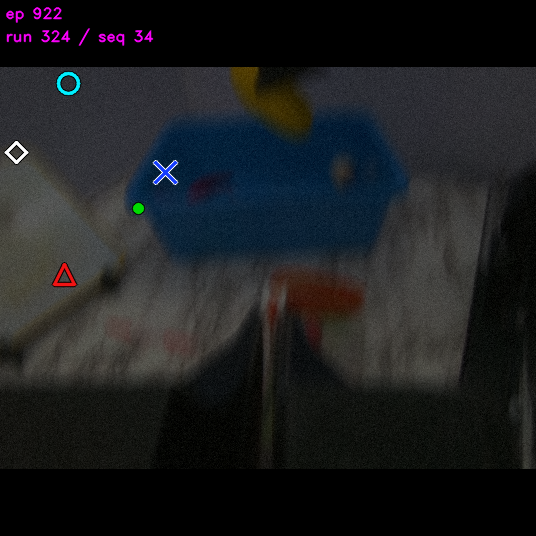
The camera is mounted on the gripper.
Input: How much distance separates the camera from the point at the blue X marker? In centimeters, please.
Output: about 62.7 cm
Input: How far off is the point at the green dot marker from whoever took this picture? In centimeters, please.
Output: about 48.6 cm
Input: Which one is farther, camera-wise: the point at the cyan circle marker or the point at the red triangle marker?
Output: the point at the cyan circle marker
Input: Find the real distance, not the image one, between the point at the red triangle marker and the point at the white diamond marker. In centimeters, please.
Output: about 18.2 cm
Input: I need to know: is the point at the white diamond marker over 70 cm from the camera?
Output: no
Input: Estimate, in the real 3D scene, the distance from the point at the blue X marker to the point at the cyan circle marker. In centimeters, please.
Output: about 26.3 cm
